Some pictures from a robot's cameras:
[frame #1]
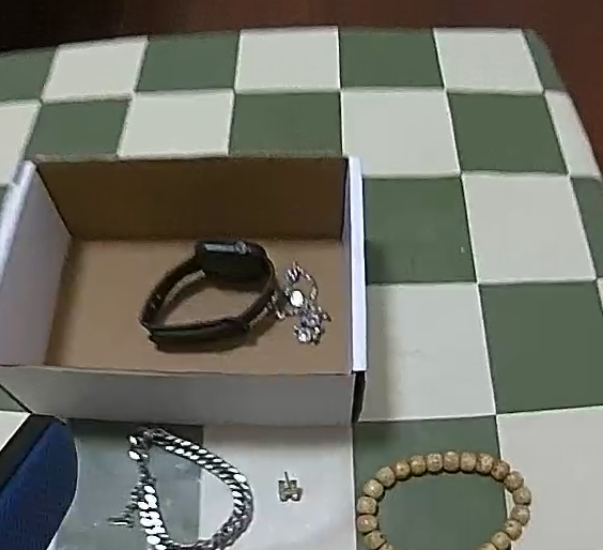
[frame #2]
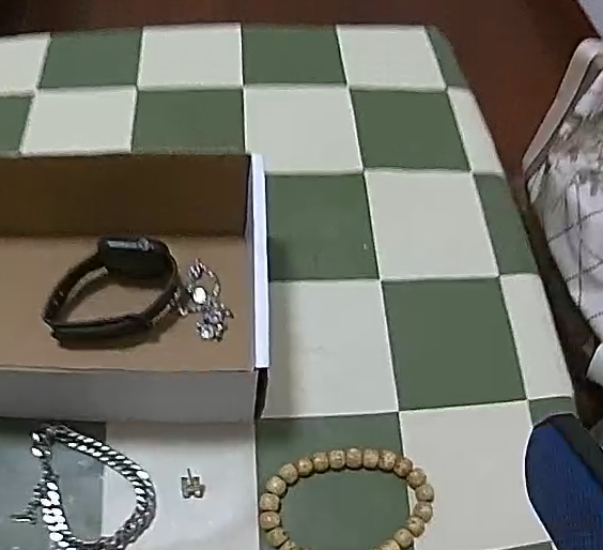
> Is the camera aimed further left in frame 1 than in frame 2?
yes
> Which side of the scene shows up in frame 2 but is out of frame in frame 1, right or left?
right
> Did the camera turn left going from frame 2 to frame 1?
yes
